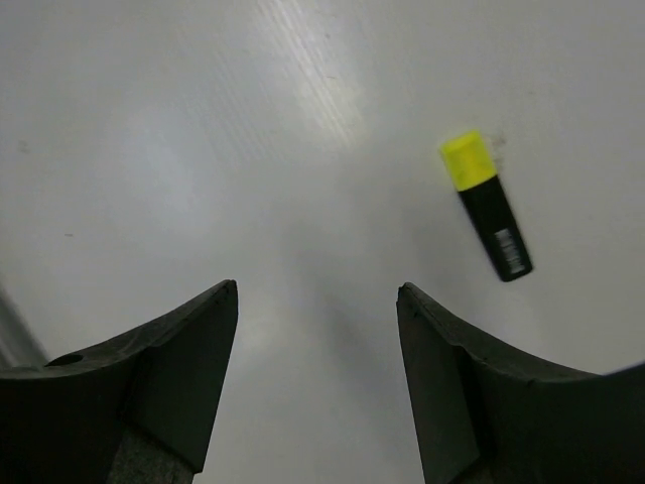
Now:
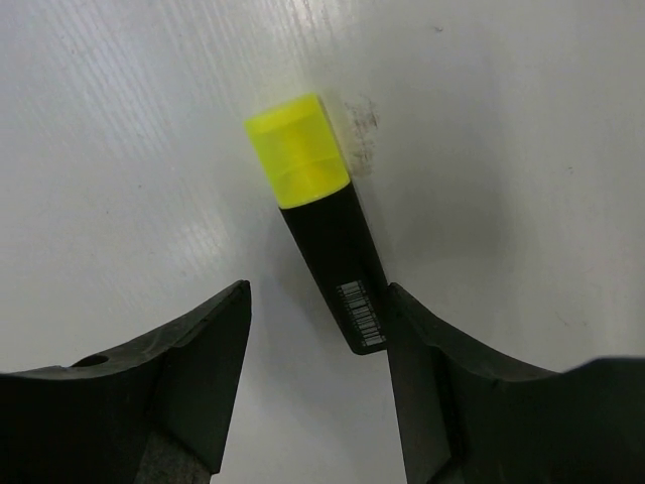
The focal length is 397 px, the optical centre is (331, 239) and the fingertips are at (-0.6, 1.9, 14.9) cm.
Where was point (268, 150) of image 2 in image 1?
[451, 160]
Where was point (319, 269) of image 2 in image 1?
[482, 224]
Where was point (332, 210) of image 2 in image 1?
[488, 188]
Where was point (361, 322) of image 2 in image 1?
[508, 256]
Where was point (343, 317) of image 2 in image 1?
[495, 254]
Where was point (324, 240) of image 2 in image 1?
[483, 206]
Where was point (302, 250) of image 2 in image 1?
[469, 213]
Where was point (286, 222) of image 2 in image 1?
[460, 198]
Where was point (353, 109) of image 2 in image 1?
[491, 137]
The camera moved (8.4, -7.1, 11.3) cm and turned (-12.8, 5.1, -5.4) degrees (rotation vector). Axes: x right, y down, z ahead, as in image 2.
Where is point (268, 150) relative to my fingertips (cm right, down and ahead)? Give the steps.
Match in image 1: (451, 160)
Lens distortion: small
Corrected for the turn = (451, 160) rotated by (12.8, -5.1, 5.4) degrees = (432, 76)
Parallax in x = 432 - 268 = 164 px
Pixels from centre = 432 - 331 = 101 px
Depth = (focal length * move right - pixels from centre * move ahead) / parallax = (397 * 8.4 - 101 * 11.3) / 164 = (3334.8 - 1141.3) / 164 = 2193.5 / 164 = 13.4 cm
Right of the camera = (x - centre x) * depth / focal length = (268 - 331) * 13.4 / 397 = -2.1 cm
Down from the camera = (y - centre y) * depth / focal length = (150 - 239) * 13.4 / 397 = -3.0 cm
From the fingertips = (right, down, depth) - fingertips = (-2.1, -3.0, 13.4) - (-0.6, 1.9, 14.9) = (-1.5, -4.9, -1.5) cm
Is that point where the fingertips would close? no
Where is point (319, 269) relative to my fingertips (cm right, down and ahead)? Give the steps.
Match in image 1: (482, 224)
Lens distortion: small
Corrected for the turn = (482, 224) rotated by (12.8, -5.1, 5.4) degrees = (451, 148)
Parallax in x = 451 - 319 = 132 px
Pixels from centre = 451 - 331 = 120 px
Depth = (focal length * move right - pixels from centre * move ahead) / parallax = (397 * 8.4 - 120 * 11.3) / 132 = (3334.8 - 1356) / 132 = 1978.8 / 132 = 15.0 cm
Right of the camera = (x - centre x) * depth / focal length = (319 - 331) * 15.0 / 397 = -0.5 cm
Down from the camera = (y - centre y) * depth / focal length = (269 - 239) * 15.0 / 397 = 1.1 cm
From the fingertips = (right, down, depth) - fingertips = (-0.5, 1.1, 15.0) - (-0.6, 1.9, 14.9) = (0.1, -0.8, 0.1) cm
Is that point where the fingertips would close? maybe
